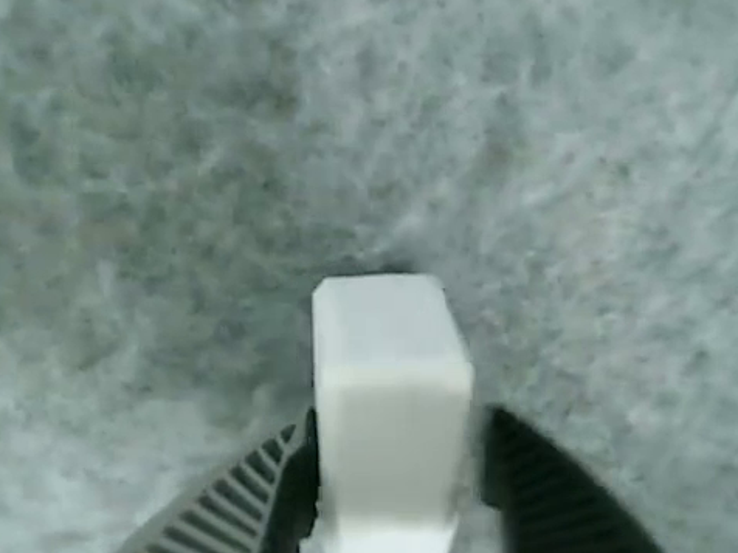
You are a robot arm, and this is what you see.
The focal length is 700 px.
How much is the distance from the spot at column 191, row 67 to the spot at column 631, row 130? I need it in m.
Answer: About 0.066 meters.
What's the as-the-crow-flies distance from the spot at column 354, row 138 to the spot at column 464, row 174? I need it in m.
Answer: About 0.018 meters.
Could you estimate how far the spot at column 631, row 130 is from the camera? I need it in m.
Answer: About 0.109 meters.
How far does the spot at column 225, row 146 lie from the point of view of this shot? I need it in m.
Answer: About 0.105 meters.
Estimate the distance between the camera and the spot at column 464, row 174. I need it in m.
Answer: About 0.110 meters.
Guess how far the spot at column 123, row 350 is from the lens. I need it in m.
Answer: About 0.121 meters.
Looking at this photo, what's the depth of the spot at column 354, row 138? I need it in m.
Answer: About 0.106 meters.
